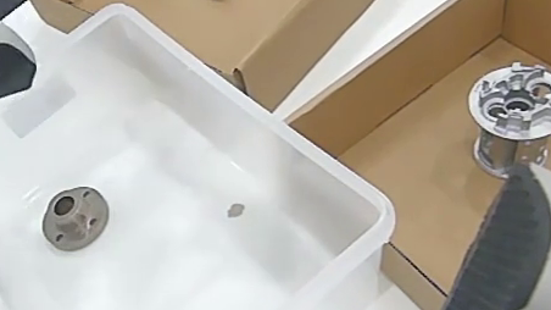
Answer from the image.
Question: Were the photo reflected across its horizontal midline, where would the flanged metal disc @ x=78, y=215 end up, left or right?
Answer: Left.

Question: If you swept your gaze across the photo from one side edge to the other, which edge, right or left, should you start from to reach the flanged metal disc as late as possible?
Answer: Right.

